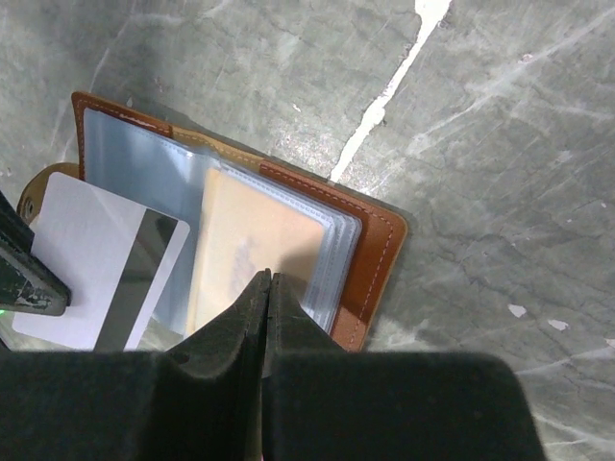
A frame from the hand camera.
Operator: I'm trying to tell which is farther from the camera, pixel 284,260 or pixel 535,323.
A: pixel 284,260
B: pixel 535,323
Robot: A
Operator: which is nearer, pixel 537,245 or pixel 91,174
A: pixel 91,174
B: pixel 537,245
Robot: B
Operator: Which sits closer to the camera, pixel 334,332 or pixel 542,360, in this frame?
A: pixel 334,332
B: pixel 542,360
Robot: B
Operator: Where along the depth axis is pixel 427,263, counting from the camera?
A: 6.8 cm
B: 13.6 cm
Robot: B
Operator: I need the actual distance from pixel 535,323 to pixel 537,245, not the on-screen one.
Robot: 2.4 cm
